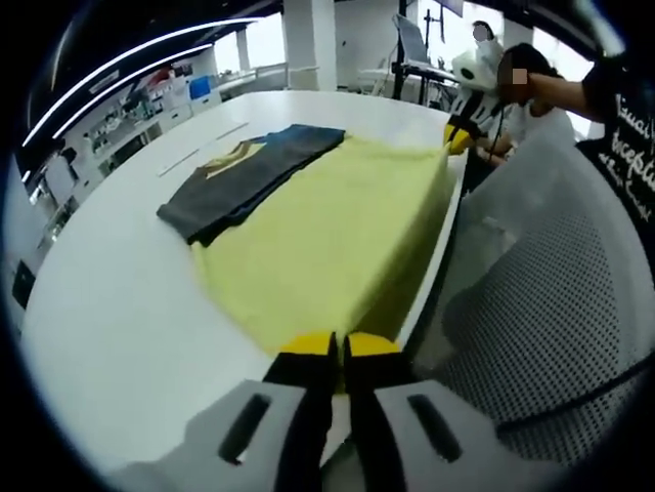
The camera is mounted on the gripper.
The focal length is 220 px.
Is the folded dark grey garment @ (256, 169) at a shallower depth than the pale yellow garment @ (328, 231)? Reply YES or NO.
NO

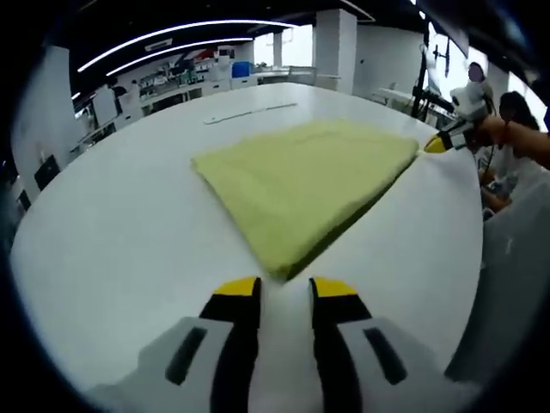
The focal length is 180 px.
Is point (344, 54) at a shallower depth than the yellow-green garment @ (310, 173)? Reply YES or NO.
NO

